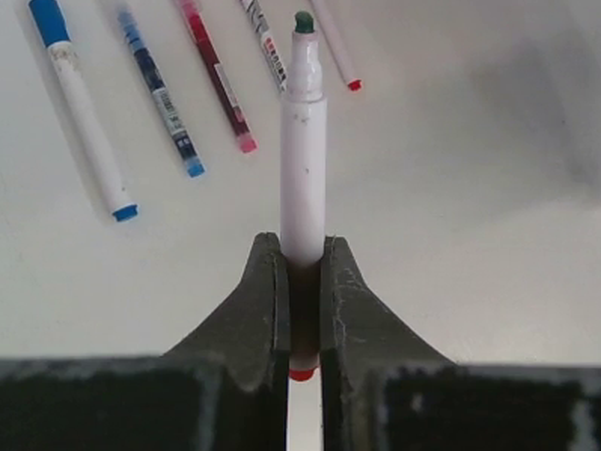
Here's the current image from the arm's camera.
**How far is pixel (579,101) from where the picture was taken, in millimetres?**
420 mm

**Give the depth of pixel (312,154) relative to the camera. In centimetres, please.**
11.2 cm

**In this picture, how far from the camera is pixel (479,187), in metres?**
0.397 m

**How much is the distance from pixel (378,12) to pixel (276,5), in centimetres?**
7.2 cm

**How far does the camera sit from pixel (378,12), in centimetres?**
39.5 cm

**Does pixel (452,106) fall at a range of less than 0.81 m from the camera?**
yes

